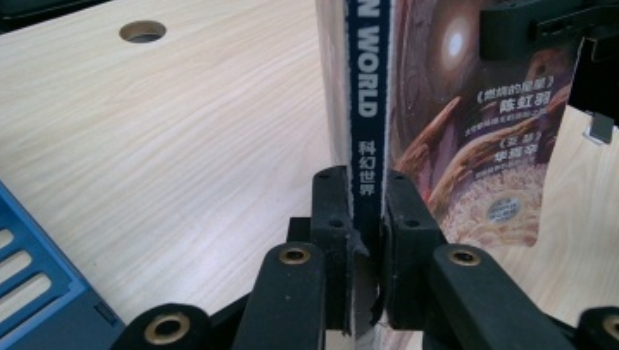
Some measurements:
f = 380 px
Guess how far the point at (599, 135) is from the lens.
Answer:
roughly 0.370 metres
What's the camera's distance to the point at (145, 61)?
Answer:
roughly 0.395 metres
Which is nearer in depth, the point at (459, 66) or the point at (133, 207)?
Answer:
the point at (459, 66)
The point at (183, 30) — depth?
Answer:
roughly 0.437 metres
